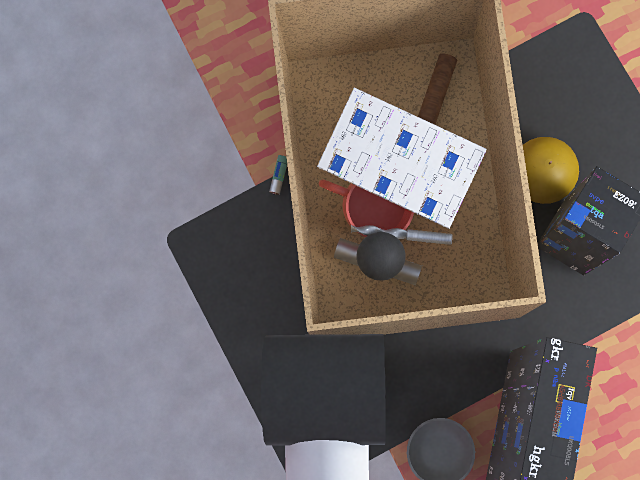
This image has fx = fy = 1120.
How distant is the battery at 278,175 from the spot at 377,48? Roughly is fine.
0.2 m.
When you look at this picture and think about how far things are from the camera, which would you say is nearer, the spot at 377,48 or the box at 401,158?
The box at 401,158.
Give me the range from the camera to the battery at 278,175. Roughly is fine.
1.5 m.
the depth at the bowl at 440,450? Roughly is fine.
1.4 m.
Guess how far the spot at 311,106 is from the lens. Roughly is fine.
1.5 m.
